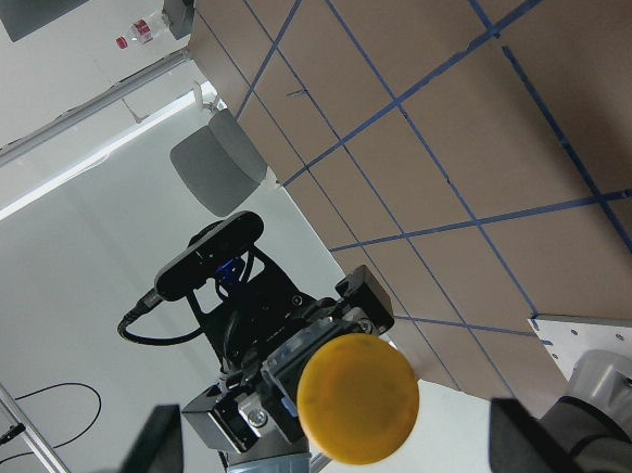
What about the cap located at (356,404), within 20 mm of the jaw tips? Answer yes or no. yes
